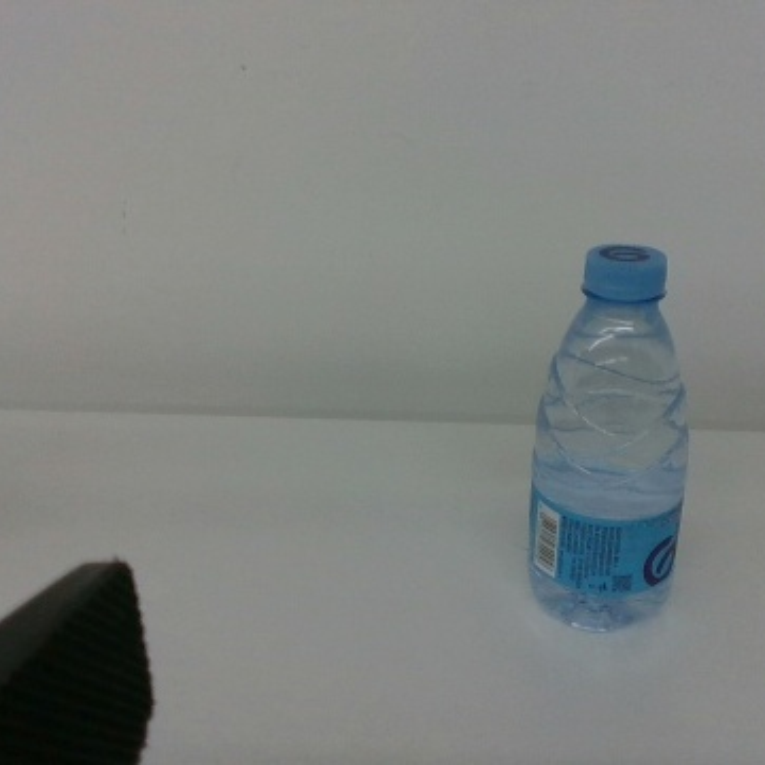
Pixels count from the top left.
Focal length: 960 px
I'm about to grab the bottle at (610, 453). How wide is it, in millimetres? 60 mm.
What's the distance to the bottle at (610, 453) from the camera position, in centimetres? 37 cm.
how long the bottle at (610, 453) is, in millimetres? 161 mm.
